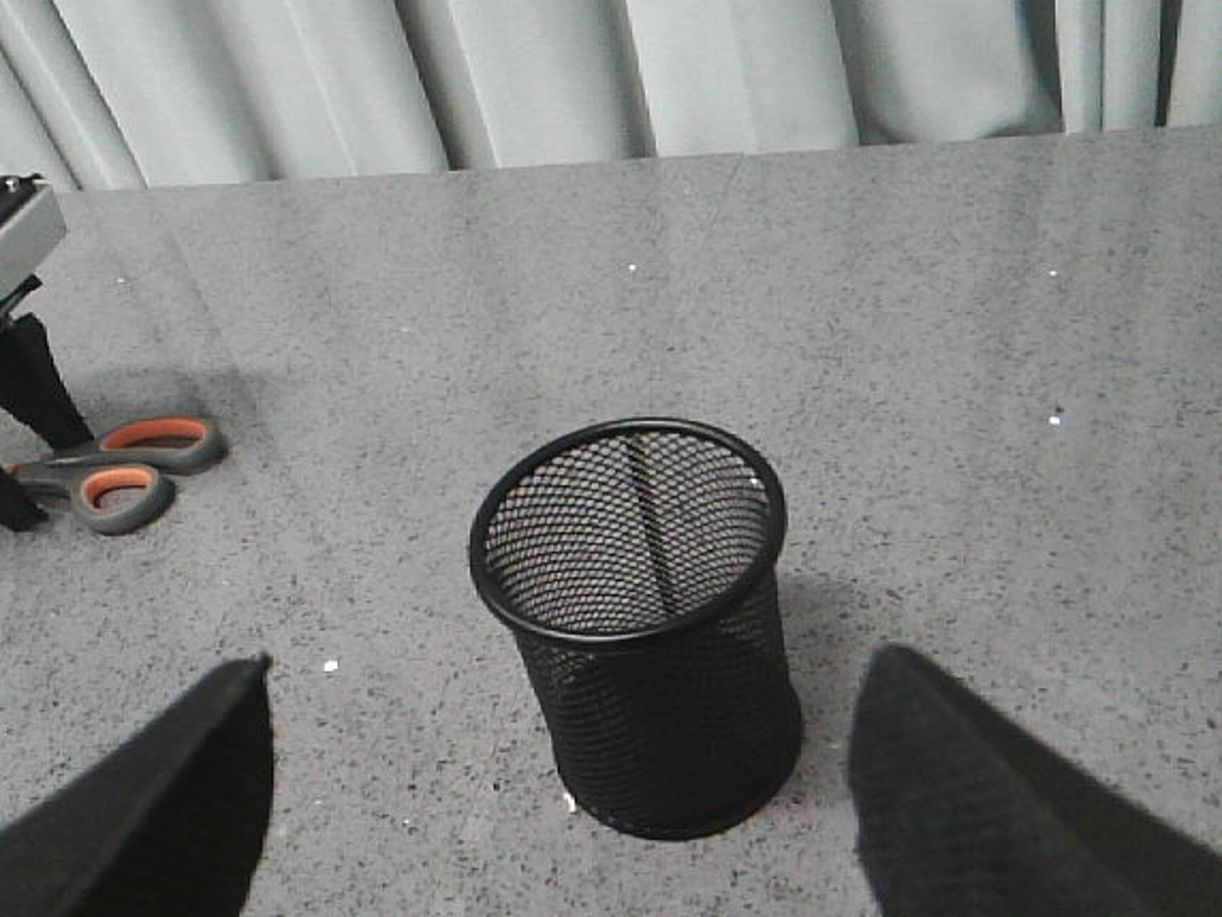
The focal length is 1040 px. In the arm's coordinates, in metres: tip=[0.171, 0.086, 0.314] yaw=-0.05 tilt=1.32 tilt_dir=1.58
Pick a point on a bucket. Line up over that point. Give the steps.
Bucket: pixel (661, 638)
Spot straight below the gripper: below the image
Error right in the image ≈ -0.002 m
Error up in the image ≈ 0.108 m
Image right, in the arm's axes = (cos(yaw), sin(yaw)) = (cos(-0.05), sin(-0.05)) = (0.999, -0.050)
Image up, in the arm's axes = (-sin(yaw), cos(yaw)) = (0.050, 0.999)
Move = error right · image right + error up · image up = -0.002 · (0.999, -0.050) + 0.108 · (0.050, 0.999) = (0.003, 0.108) m
New position = tip + move = (0.171, 0.086) + (0.003, 0.108) = (0.174, 0.194) m
Length of the move = √(0.003² + 0.108²) = 0.108 m
Lined up before moving (within 0.02 m)? 0.108 ≥ 0.02, so no
